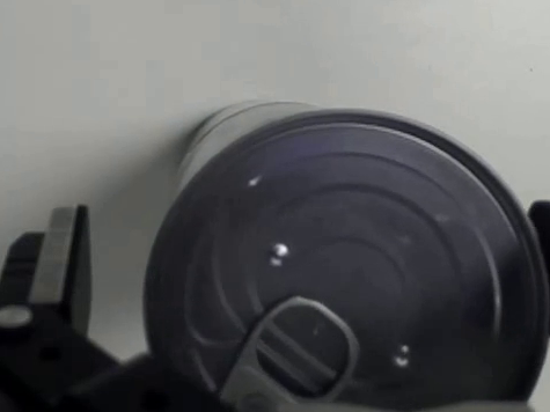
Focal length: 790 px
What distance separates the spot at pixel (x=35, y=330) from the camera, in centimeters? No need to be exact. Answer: 11 centimeters.
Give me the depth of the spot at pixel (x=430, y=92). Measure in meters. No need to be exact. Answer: 0.36 meters.
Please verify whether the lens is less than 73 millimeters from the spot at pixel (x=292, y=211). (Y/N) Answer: N.
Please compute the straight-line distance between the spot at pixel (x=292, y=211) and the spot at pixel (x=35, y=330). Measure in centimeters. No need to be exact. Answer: 6 centimeters.
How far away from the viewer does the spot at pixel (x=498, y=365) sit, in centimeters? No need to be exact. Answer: 16 centimeters.
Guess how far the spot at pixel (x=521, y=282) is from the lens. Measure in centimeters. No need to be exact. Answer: 15 centimeters.
